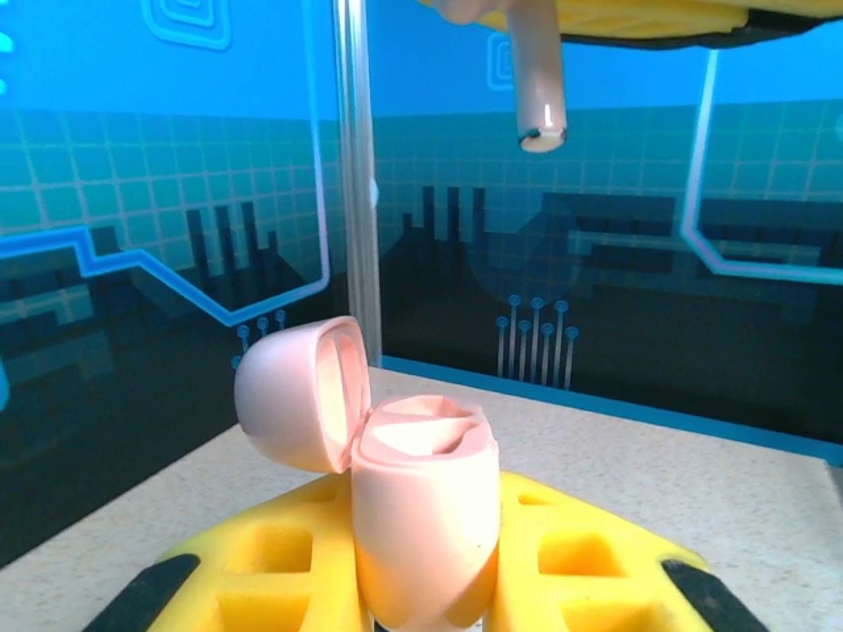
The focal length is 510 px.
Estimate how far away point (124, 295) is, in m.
0.55
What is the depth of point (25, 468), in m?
0.48
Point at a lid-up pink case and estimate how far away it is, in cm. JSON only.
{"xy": [402, 512], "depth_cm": 6.0}
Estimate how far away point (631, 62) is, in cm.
63.3
